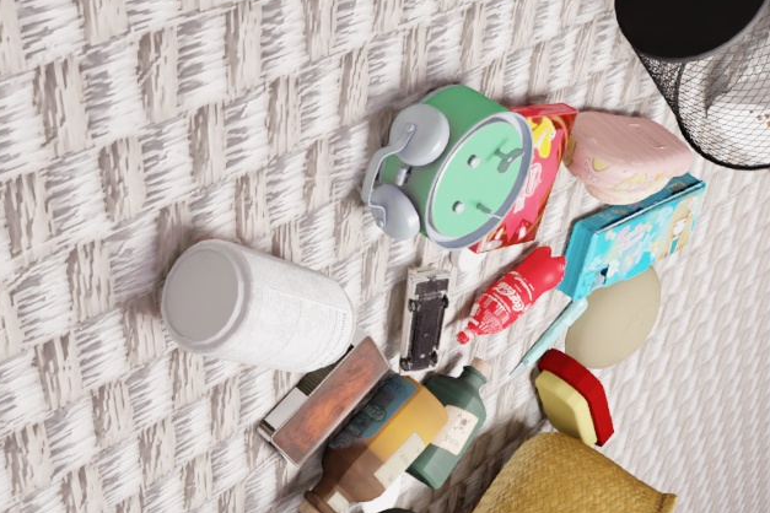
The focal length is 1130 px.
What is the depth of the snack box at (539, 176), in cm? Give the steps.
Opposite edges: (545, 104), (503, 248)
Actual span across the line of sight: about 13.3 cm
Apparent span = sqrt((545 - 503)^2 + (248 - 104)^2) = 150 px
Depth = focal length * actual span / apparent span = 1130 * 13.3 / 150 = 100.2 cm
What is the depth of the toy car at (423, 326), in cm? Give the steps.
Opposite edges: (430, 265), (419, 373)
Actual span across the line of sight: about 9.7 cm
Apparent span = sqrt((430 - 419)^2 + (373 - 265)^2) = 109 px
Depth = focal length * actual span / apparent span = 1130 * 9.7 / 109 = 100.6 cm
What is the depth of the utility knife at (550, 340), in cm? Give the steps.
Opposite edges: (582, 298), (513, 377)
Actual span across the line of sight: about 11.8 cm
Apparent span = sqrt((582 - 513)^2 + (377 - 298)^2) = 105 px
Depth = focal length * actual span / apparent span = 1130 * 11.8 / 105 = 127.0 cm
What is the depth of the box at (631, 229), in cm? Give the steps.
Opposite edges: (563, 252), (705, 187)
Actual span across the line of sight: about 17.6 cm
Apparent span = sqrt((705 - 563)^2 + (252 - 187)^2) = 156 px
Depth = focal length * actual span / apparent span = 1130 * 17.6 / 156 = 127.5 cm
